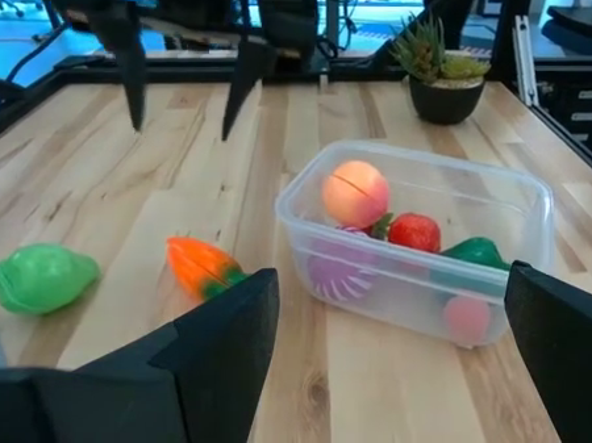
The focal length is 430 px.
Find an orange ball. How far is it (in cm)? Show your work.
Pixel: (355, 193)
Edge pixels: (332, 171), (379, 218)
Apparent size = sqrt((379 - 332)^2 + (218 - 171)^2) = 66 px
Physical size ≈ 5.2 cm
Depth = focal length * physical size / apparent size = 430 * 5.2 / 66 = 33.9 cm
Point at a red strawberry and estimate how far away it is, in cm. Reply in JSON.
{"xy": [415, 234], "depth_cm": 32.6}
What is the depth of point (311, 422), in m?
0.25
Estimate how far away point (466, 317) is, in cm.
26.4
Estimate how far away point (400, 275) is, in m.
0.26
